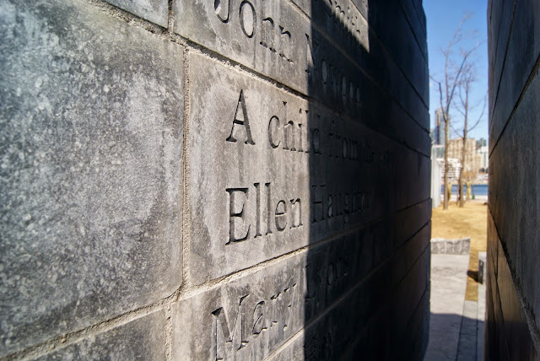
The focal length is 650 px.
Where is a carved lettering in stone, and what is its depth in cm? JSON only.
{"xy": [271, 211], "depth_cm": 73.8}
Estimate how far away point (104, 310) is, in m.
0.534
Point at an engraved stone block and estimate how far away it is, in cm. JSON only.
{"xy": [282, 171], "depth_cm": 76.1}
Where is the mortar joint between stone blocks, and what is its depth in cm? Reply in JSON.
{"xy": [186, 175], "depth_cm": 61.2}
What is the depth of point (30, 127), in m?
0.491
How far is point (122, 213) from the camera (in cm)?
55.0
